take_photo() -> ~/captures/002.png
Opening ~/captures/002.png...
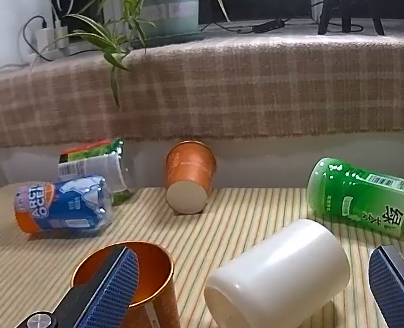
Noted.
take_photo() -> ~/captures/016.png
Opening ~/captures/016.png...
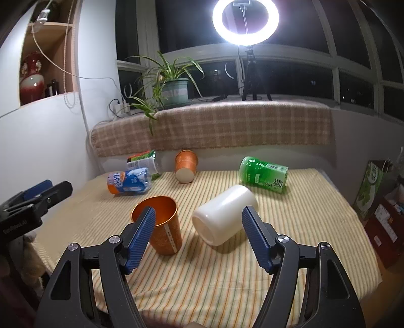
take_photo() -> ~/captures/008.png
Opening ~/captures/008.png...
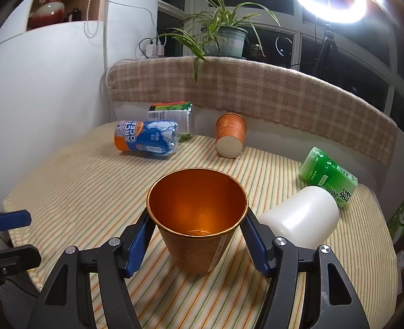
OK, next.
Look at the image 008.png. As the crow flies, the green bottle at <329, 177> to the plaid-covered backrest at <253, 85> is 25 cm.
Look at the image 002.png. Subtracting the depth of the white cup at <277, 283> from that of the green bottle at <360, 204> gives 12 cm.
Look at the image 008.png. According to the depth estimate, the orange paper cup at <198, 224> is 15 cm from the camera.
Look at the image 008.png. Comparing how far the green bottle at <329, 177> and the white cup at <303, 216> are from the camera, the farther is the green bottle.
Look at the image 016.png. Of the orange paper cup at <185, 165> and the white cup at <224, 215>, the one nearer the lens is the white cup.
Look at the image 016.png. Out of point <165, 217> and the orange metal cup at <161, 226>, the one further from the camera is point <165, 217>.
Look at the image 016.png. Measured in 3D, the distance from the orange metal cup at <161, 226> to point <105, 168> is 58 cm.
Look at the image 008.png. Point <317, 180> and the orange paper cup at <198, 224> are 23 cm apart.
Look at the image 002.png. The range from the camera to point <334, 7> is 49 cm.
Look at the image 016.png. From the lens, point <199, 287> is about 17 cm away.
